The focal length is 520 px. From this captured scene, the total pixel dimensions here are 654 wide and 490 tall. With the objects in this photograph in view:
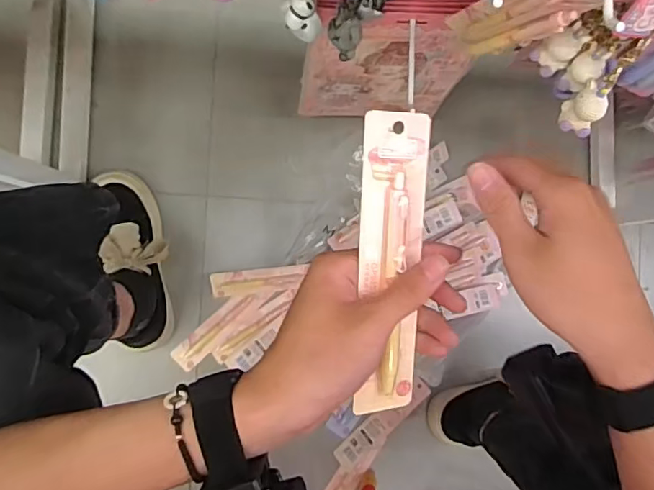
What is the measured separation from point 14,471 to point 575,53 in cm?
48.8

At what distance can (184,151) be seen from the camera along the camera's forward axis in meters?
0.90

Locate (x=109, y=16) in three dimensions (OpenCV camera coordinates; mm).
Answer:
(-355, -377, 891)

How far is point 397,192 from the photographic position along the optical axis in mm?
310

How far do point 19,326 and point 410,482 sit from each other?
30.34 inches

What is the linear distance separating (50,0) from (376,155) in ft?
2.57

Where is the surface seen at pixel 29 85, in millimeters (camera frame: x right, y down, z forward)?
(-455, -247, 851)

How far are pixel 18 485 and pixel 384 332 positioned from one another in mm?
200

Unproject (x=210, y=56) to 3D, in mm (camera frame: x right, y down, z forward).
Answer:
(-196, -323, 911)

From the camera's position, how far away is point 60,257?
0.53 metres

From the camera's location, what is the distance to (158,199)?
0.89 metres

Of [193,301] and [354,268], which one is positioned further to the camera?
[193,301]

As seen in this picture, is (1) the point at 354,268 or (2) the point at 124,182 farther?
(2) the point at 124,182

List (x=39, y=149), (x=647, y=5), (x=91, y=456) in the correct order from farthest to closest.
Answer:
(x=39, y=149)
(x=647, y=5)
(x=91, y=456)

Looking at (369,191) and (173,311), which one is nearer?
(369,191)

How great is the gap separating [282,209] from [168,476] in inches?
26.51

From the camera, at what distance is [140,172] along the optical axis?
0.89 metres

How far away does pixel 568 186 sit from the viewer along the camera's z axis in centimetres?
29.0

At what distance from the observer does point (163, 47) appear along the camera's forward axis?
0.91 m

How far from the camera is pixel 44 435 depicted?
292mm

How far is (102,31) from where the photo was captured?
2.918 ft

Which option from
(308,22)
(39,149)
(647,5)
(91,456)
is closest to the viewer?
(91,456)

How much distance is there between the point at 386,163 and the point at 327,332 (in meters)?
0.11
